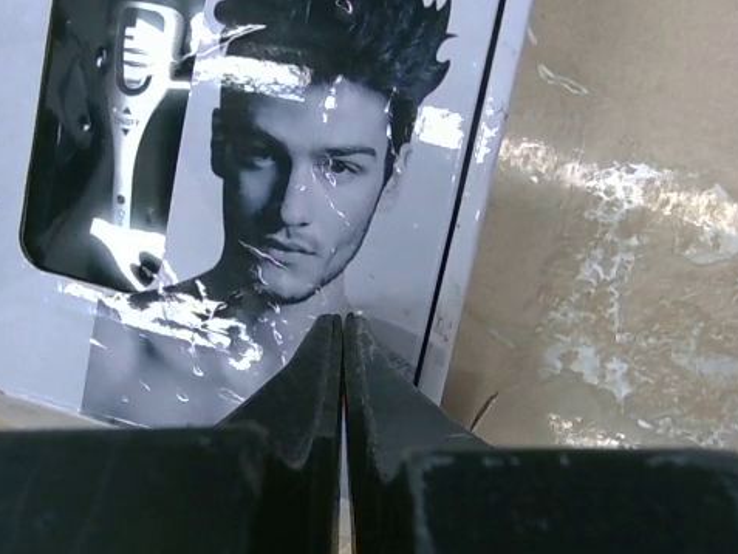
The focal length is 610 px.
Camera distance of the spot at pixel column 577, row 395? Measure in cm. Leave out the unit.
20.3
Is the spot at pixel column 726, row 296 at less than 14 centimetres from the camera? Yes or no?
No.
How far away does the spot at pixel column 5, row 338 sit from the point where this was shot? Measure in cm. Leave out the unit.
16.9
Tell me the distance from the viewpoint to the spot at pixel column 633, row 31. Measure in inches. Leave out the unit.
7.4
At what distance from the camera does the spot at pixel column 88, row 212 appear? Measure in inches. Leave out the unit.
6.3
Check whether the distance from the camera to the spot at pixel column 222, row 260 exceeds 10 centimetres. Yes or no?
Yes.
